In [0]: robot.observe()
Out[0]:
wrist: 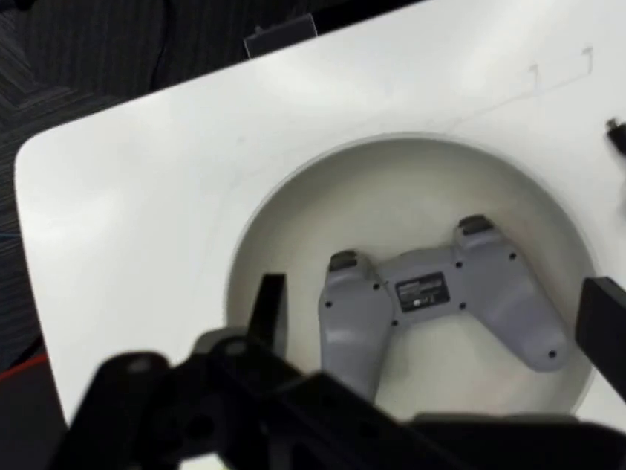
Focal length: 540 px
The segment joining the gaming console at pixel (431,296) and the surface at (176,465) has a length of 235 millimetres.
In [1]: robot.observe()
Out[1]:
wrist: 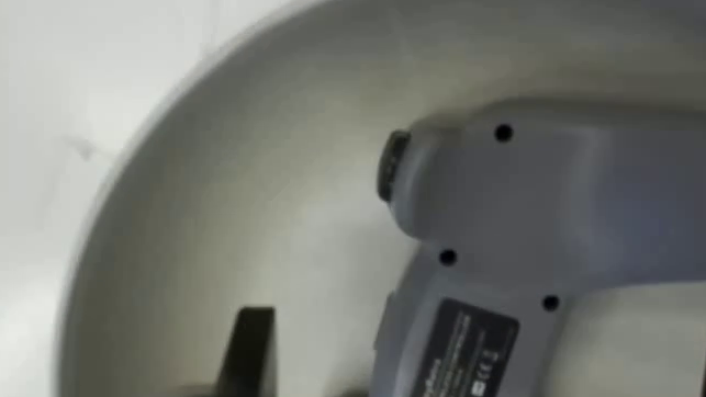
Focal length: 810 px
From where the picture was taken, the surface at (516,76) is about 209 millimetres away.
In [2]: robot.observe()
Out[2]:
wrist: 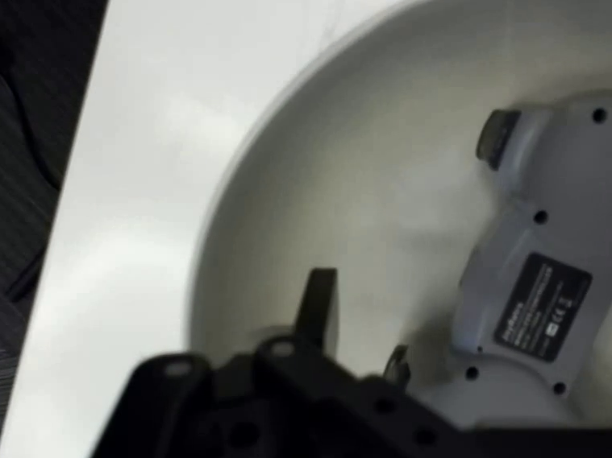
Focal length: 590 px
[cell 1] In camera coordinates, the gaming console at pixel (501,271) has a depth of 190 millimetres.
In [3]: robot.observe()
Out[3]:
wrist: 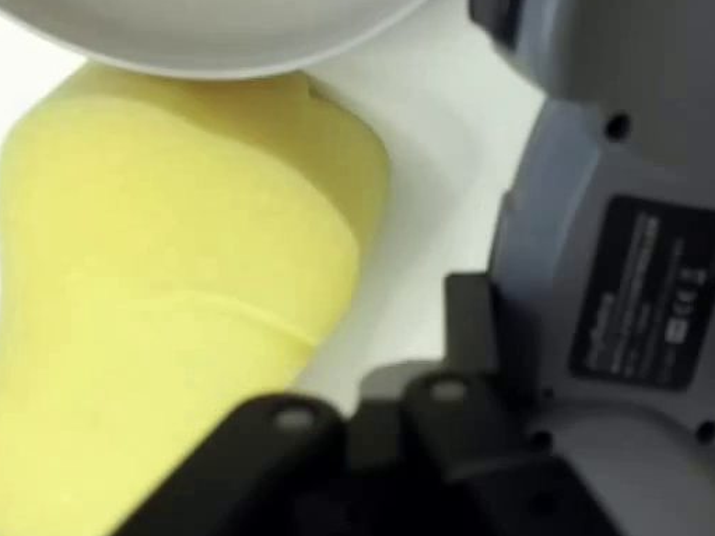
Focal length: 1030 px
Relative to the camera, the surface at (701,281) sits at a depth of 146 millimetres.
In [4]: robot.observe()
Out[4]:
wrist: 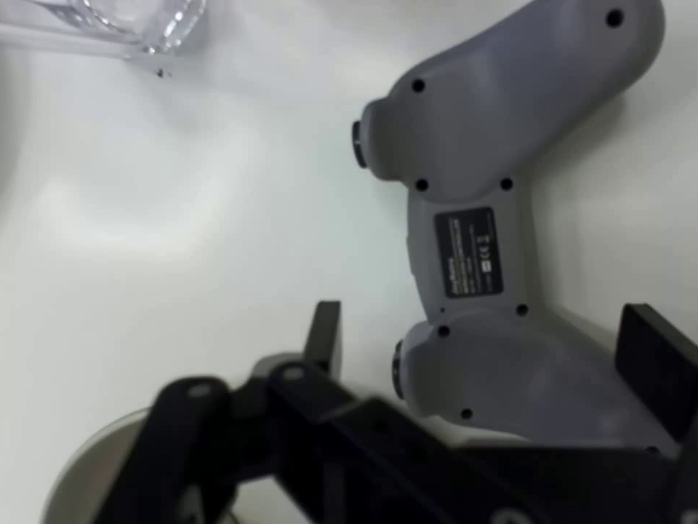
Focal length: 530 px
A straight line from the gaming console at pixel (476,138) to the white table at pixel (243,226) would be 116 millimetres long.
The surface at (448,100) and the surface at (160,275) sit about 164 millimetres from each other.
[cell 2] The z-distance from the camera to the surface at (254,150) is 163 millimetres.
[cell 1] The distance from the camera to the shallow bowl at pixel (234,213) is 222 millimetres.
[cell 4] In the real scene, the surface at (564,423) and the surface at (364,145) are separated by 117 millimetres, point to point.
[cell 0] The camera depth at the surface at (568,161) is 339 millimetres.
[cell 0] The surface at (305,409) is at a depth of 89 millimetres.
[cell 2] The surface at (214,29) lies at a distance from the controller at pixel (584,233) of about 139 millimetres.
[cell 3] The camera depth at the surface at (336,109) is 380 millimetres.
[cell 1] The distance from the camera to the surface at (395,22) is 193 millimetres.
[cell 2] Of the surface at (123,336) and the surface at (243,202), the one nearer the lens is the surface at (243,202).
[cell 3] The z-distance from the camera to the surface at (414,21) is 361 millimetres.
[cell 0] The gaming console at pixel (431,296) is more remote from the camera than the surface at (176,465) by 213 millimetres.
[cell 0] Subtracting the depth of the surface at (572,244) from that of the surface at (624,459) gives -236 millimetres.
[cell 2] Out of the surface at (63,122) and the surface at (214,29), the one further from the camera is the surface at (63,122).
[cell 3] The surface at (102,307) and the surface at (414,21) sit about 149 millimetres from each other.
